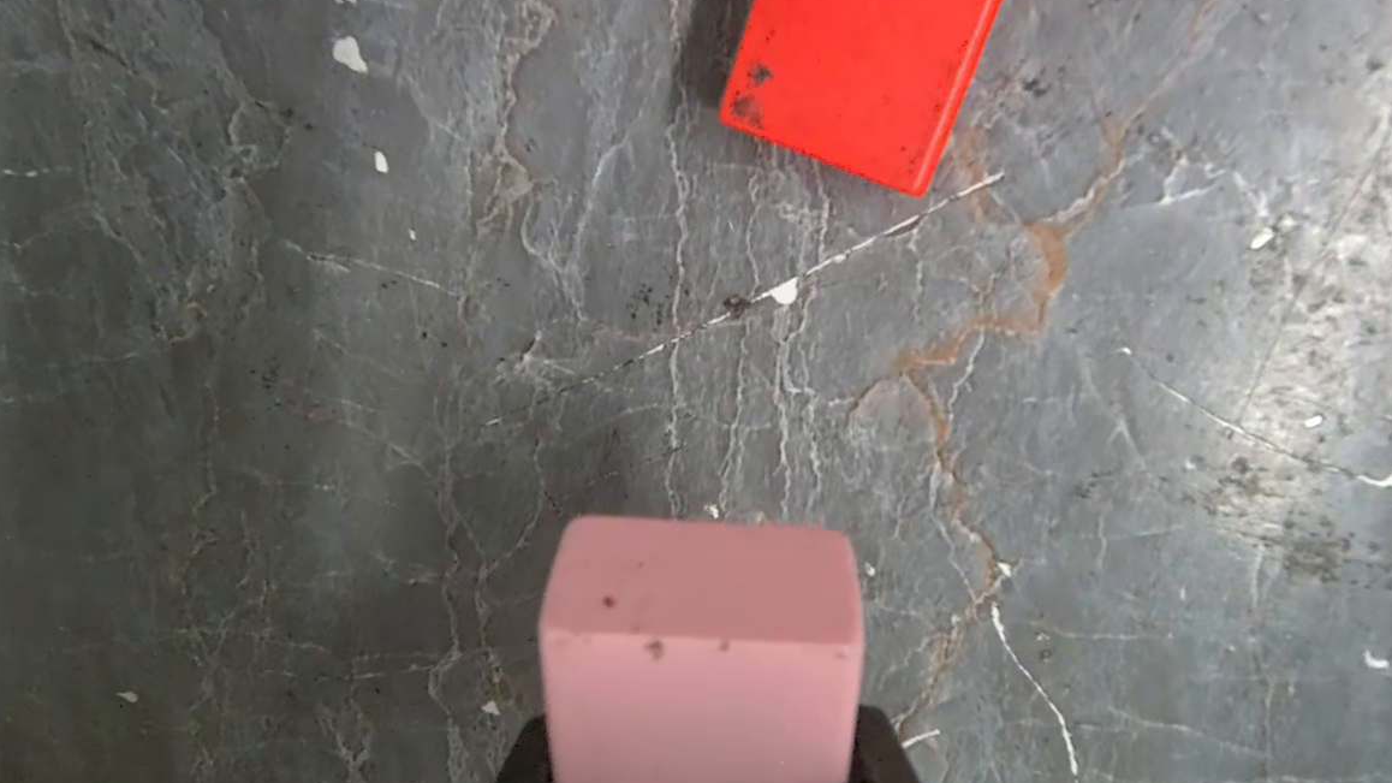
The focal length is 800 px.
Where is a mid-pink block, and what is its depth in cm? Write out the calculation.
Pixel: (695, 621)
Edges: (552, 766), (846, 778)
Span in the image = √((846 − 552)² + (778 − 766)²) = 294 px
True span ≈ 2.9 cm
Distance = focal length × true span / span in the image = 800 × 2.9 / 294 = 7.9 cm
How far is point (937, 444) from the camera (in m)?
0.13
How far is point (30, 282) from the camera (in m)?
0.15
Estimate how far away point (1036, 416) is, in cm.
12.4
